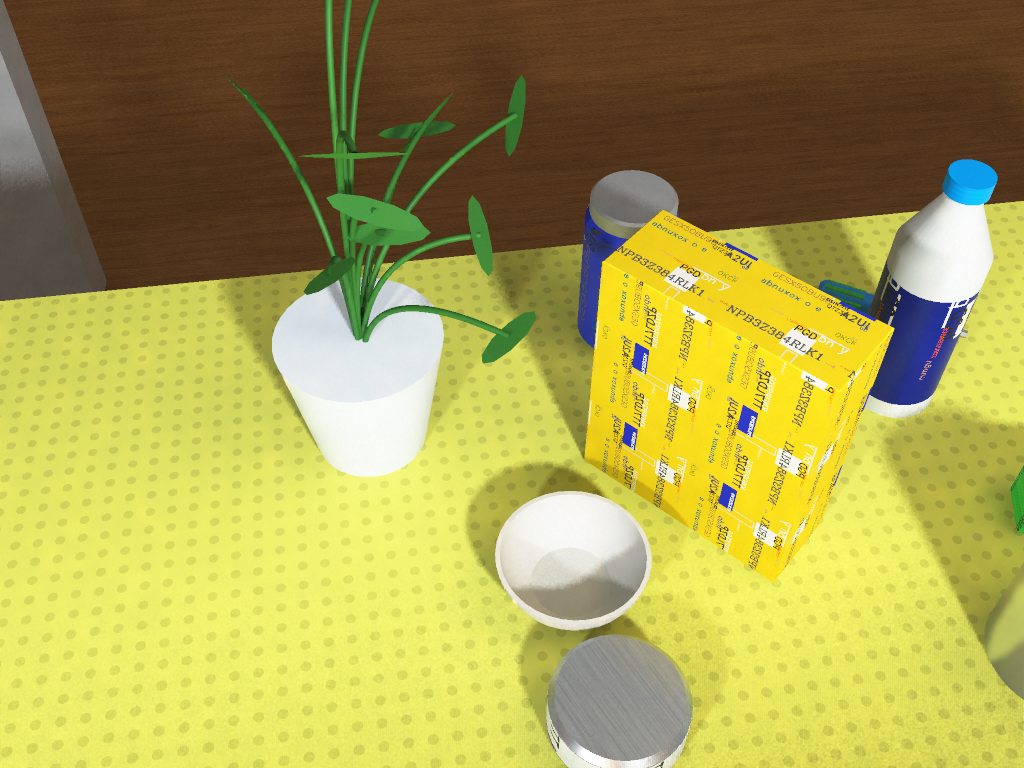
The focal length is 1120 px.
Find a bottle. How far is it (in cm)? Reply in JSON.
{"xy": [931, 289], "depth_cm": 73.9}
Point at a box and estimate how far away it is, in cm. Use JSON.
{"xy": [726, 389], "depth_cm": 65.6}
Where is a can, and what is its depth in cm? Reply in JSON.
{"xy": [618, 705], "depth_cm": 64.8}
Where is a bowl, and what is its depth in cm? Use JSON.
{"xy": [573, 560], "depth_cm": 74.9}
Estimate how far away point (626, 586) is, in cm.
72.6
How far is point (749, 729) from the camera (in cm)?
67.6
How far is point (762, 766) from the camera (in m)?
0.66
